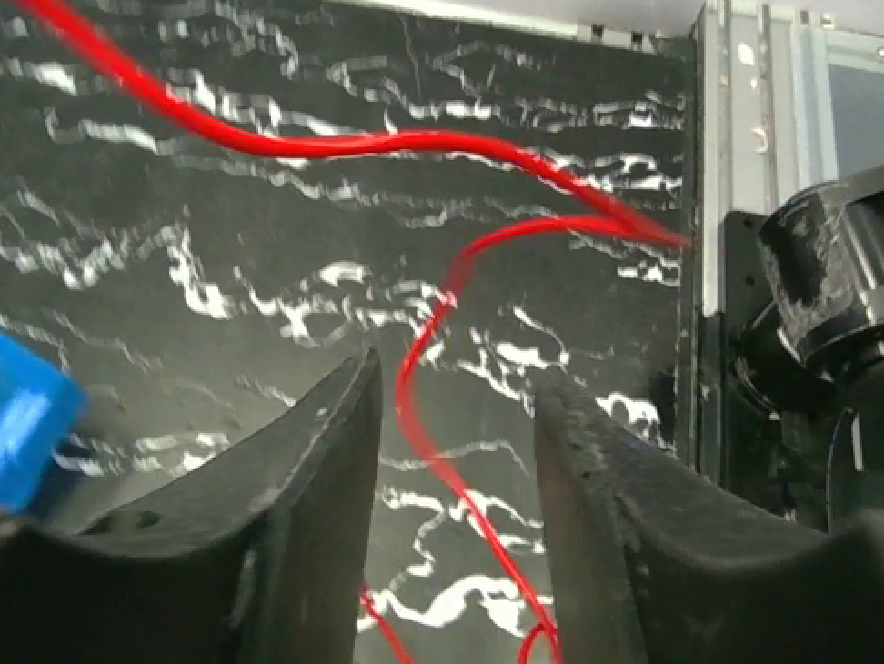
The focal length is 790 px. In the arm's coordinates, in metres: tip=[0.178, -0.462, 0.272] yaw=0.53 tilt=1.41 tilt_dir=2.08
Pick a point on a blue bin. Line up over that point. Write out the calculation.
Blue bin: pixel (20, 399)
Spot straight below the gripper: (408, 595)
Offset right in the image ≈ -0.172 m
Offset up in the image ≈ 0.068 m
Image right, in the arm's axes = (cos(yaw), sin(yaw)) = (cos(0.53), sin(0.53)) = (0.863, 0.506)
Image up, in the arm's axes = (-sin(yaw), cos(yaw)) = (-0.506, 0.863)
Move = offset right · image right + offset up · image up = -0.172 · (0.863, 0.506) + 0.068 · (-0.506, 0.863) = (-0.183, -0.028) m
New position = tip + move = (0.178, -0.462) + (-0.183, -0.028) = (-0.005, -0.490) m
Distance to move = √((-0.183)² + (-0.028)²) = 0.185 m
Lined up already (within 0.02 m)? 0.185 ≥ 0.02, so no
